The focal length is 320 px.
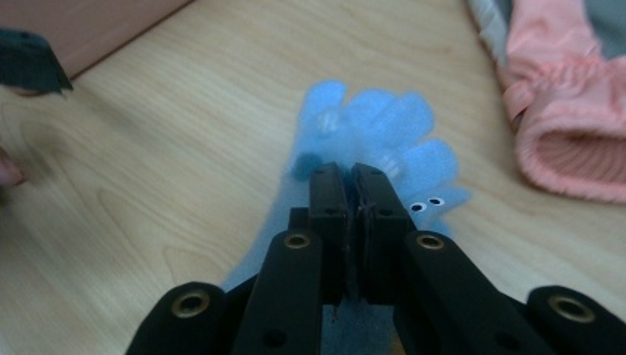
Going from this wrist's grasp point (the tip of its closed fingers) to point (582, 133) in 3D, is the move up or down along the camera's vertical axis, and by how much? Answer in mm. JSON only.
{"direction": "up", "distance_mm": 26}

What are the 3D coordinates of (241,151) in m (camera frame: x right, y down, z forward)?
(-0.044, -0.016, 0.197)

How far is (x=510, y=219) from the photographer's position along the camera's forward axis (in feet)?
0.551

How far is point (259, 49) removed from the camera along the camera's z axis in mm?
244

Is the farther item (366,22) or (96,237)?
(366,22)

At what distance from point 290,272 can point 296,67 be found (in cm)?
19.8

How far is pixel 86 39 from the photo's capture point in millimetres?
225

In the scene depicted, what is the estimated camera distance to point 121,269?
0.164 meters

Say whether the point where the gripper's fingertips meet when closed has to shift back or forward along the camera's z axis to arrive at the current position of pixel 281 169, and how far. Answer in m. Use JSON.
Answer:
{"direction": "forward", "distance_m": 0.077}

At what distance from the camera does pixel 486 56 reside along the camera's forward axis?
23.0cm

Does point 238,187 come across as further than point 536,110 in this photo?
Yes

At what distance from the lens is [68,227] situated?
6.97 inches

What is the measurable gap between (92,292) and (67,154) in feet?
0.313

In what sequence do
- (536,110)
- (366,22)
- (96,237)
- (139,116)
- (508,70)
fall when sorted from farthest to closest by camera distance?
(366,22), (139,116), (508,70), (96,237), (536,110)

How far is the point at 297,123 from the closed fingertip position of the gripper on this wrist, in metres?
0.105

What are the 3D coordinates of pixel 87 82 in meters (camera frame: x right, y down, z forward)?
(-0.165, -0.070, 0.234)

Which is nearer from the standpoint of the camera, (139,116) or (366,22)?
(139,116)

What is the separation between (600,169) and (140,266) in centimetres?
23.5

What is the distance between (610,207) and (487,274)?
0.080 metres

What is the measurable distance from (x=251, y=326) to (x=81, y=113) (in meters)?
0.236

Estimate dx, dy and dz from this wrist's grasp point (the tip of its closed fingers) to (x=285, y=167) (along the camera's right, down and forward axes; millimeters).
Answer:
(-25, -12, 78)

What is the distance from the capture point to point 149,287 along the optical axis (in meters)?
0.159

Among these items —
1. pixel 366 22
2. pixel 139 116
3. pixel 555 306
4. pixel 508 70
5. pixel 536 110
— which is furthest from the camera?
pixel 366 22

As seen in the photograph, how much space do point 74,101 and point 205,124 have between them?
101mm

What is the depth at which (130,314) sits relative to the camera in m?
0.153

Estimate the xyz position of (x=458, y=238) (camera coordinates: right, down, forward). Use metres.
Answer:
(0.075, 0.032, 0.164)

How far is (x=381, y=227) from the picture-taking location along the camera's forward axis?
0.071 m
